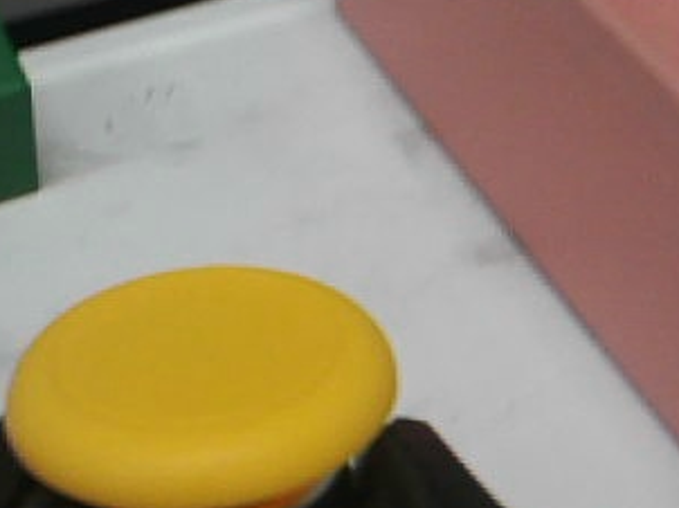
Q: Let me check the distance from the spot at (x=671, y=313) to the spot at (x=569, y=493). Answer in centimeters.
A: ~5.9 cm
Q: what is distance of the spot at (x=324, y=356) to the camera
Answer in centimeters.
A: The spot at (x=324, y=356) sits about 10.4 cm away.
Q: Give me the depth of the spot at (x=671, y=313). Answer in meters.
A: It's about 0.324 m away.
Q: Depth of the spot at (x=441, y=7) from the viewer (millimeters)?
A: Roughly 374 mm.
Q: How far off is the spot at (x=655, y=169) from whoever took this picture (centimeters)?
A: Approximately 30.8 cm.
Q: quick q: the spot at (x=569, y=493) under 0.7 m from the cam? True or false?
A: true
